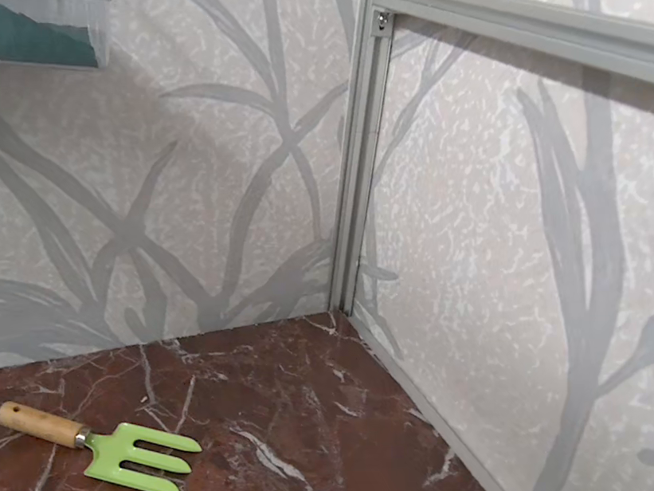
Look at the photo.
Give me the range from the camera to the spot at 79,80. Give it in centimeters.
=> 57.1 cm.
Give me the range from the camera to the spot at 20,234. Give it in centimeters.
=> 60.0 cm.
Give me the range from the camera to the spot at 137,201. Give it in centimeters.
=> 63.9 cm.
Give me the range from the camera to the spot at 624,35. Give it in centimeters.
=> 36.4 cm.
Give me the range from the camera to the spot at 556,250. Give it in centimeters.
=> 47.0 cm.
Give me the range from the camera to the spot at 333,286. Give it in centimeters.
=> 79.1 cm.
